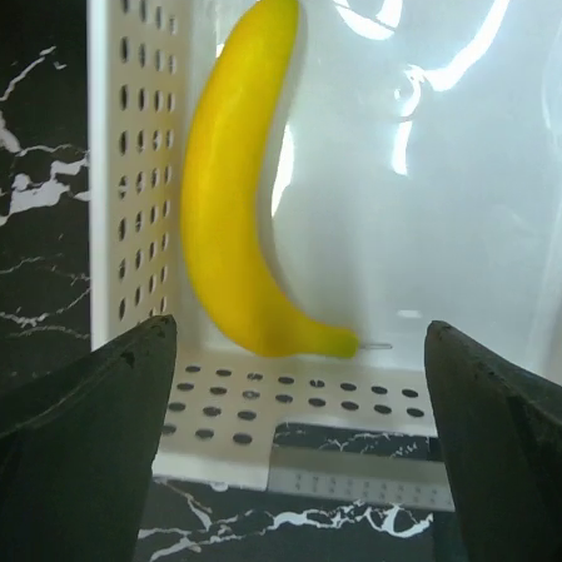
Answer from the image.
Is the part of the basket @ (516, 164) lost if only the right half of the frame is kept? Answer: no
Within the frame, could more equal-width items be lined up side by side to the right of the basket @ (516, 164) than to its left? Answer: no
